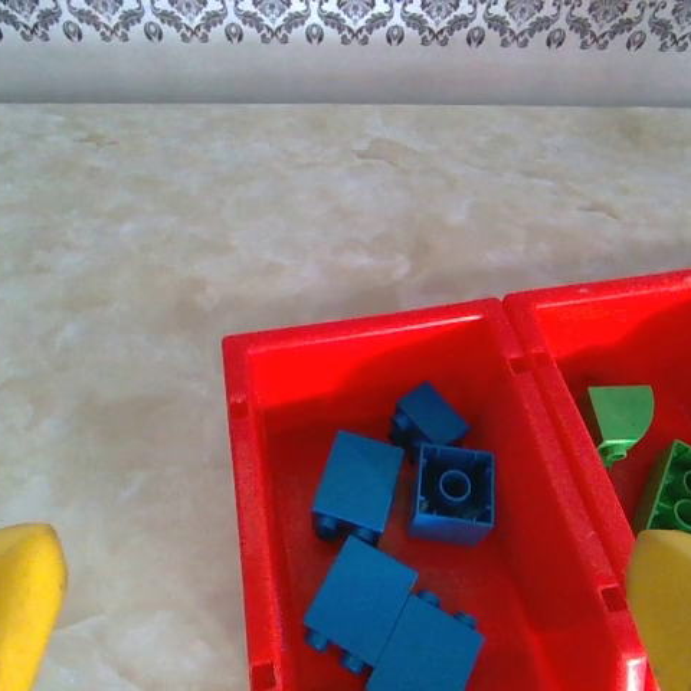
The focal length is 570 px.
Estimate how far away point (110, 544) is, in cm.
26.4
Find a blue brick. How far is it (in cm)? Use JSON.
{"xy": [360, 598], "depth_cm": 22.1}
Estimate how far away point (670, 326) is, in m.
0.272
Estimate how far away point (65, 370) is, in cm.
31.3
